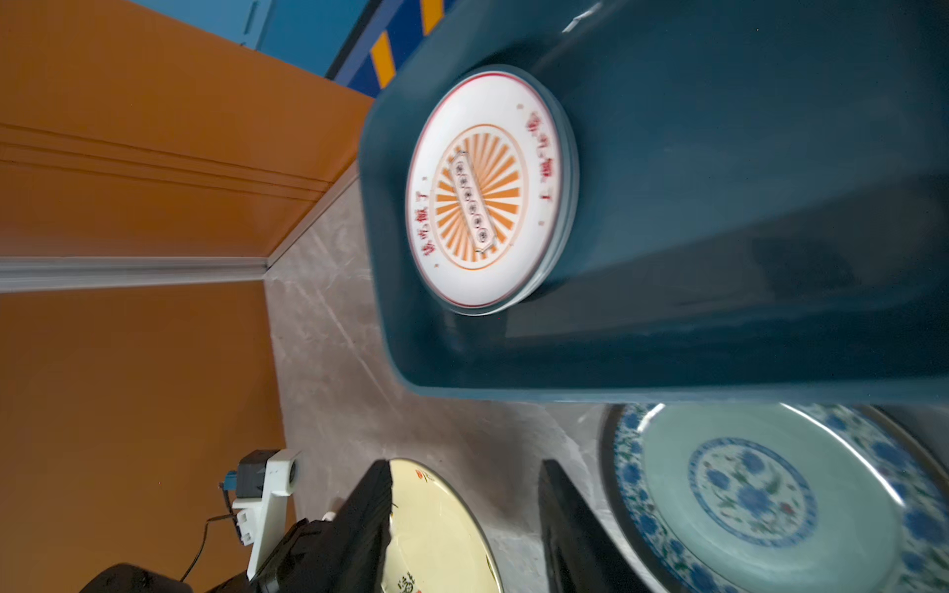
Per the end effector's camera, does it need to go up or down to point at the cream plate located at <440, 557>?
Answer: down
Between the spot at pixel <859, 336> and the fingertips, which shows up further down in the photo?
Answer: the fingertips
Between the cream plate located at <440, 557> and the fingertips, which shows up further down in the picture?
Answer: the cream plate located at <440, 557>
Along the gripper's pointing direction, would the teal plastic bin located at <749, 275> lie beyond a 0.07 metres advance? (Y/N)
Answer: Y
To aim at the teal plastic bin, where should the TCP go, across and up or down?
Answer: right 0.156 metres / up 0.012 metres
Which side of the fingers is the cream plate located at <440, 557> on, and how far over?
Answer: left 0.017 metres
